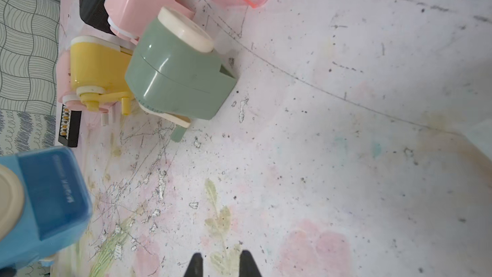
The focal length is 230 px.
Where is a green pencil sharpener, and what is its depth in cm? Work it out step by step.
Position in the image: (181, 82)
Opposite edges: (141, 36), (215, 113)
Size in pixels = sqrt((215 - 141)^2 + (113 - 36)^2) = 107 px
Real size ≈ 9.1 cm
Distance from the camera = focal length * real size / size in pixels = 230 * 9.1 / 107 = 19.6 cm
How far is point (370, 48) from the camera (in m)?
0.150
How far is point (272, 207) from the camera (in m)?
0.187
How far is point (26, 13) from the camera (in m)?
0.615
